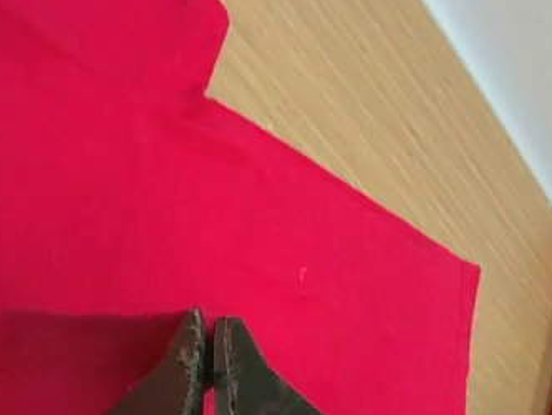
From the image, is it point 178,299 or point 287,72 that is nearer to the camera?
point 178,299

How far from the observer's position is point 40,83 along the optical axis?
0.39 m

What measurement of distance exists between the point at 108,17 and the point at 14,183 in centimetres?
13.8

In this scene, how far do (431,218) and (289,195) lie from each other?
8.32 inches

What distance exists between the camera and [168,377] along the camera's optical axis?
0.10m

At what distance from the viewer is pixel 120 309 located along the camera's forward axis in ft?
1.27

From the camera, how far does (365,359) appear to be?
544 millimetres

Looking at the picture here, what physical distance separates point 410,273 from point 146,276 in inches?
11.61

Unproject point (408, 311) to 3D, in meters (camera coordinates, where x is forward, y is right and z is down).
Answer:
(0.602, 0.121, 0.096)

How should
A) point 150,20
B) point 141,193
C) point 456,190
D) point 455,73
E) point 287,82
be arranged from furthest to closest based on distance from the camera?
point 455,73, point 456,190, point 287,82, point 150,20, point 141,193

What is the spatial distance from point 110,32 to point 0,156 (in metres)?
0.12

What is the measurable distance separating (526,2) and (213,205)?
0.49 meters

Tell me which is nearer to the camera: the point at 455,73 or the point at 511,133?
the point at 455,73

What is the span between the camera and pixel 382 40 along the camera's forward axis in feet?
2.22

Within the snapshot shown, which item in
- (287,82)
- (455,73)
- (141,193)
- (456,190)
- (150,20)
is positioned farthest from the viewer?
(455,73)

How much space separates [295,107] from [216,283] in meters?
0.18

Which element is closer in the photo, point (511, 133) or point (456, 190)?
point (456, 190)

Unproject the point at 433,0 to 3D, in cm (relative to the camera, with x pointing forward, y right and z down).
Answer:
(76.9, 17.7, -23.3)

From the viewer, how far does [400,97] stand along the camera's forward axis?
676mm

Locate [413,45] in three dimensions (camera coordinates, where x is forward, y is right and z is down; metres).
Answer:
(0.718, 0.145, -0.171)

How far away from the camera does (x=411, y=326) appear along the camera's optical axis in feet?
1.97

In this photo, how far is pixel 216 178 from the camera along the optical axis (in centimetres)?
46.6

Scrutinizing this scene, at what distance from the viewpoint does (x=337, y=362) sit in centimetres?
51.8
